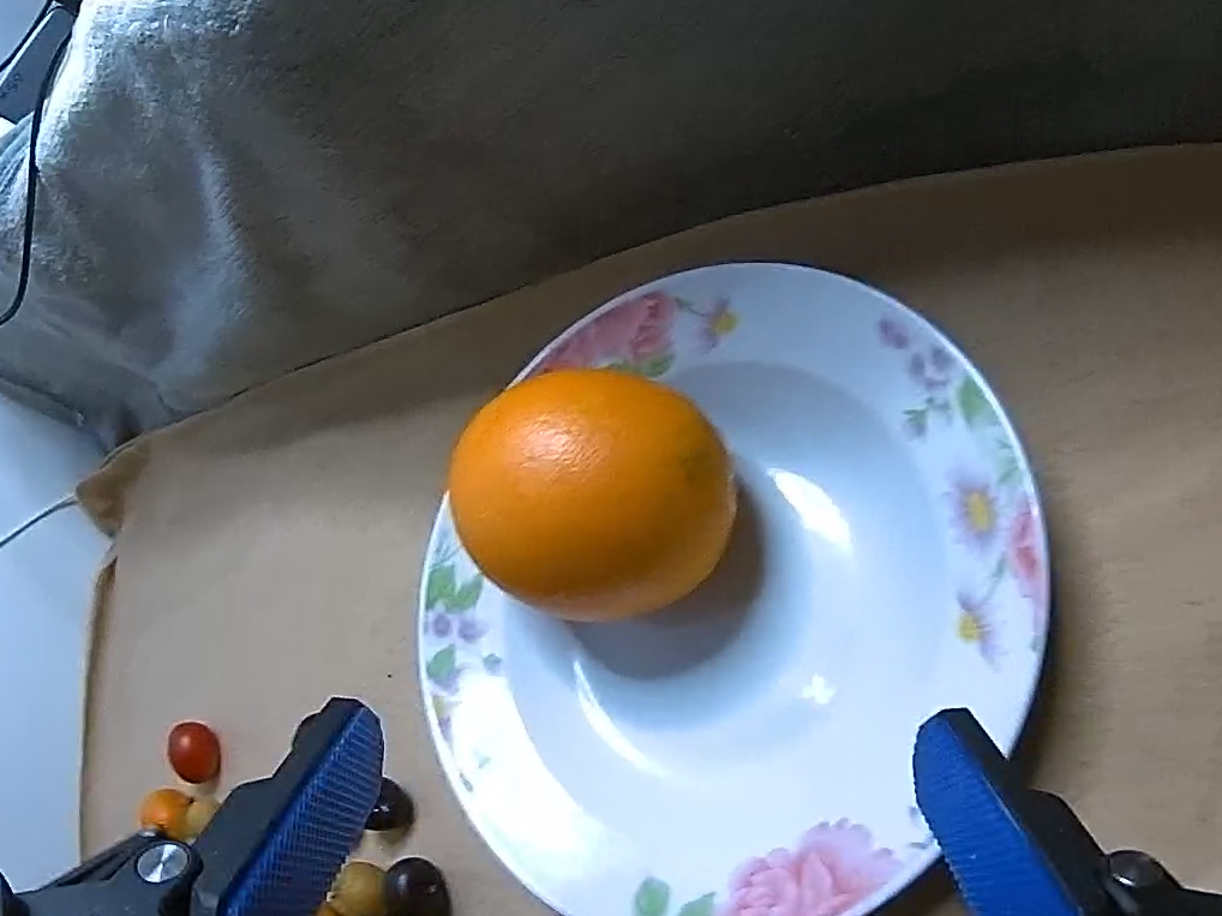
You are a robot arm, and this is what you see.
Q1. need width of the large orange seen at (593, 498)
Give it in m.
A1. ~0.072 metres

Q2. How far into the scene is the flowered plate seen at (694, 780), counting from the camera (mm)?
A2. ~190 millimetres

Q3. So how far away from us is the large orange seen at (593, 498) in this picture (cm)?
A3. ~16.7 centimetres

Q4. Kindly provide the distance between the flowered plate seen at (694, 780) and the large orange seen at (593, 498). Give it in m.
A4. ~0.083 metres

